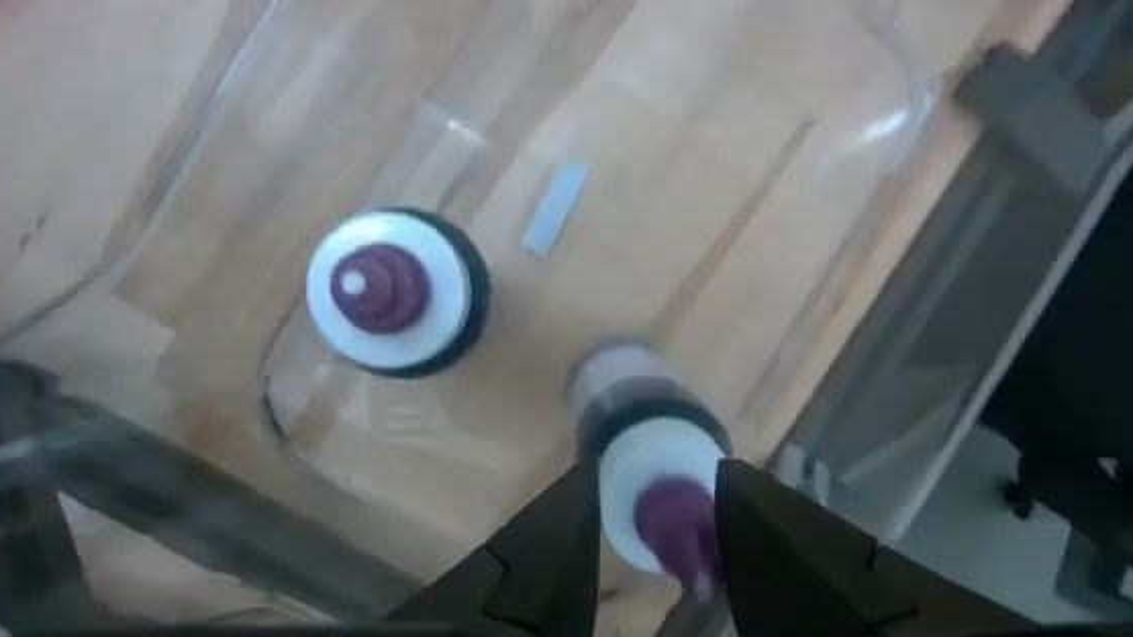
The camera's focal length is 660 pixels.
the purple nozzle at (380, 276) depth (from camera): 11.1 cm.
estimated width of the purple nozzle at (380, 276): 1.6 cm.
